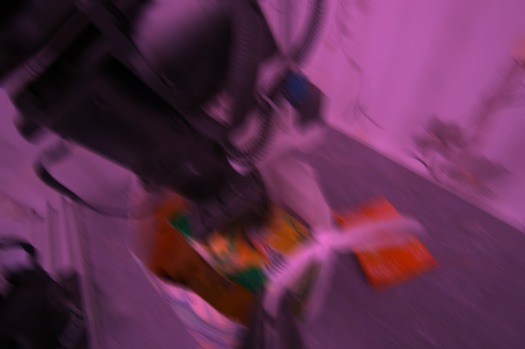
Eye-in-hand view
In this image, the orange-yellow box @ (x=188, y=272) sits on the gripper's left.
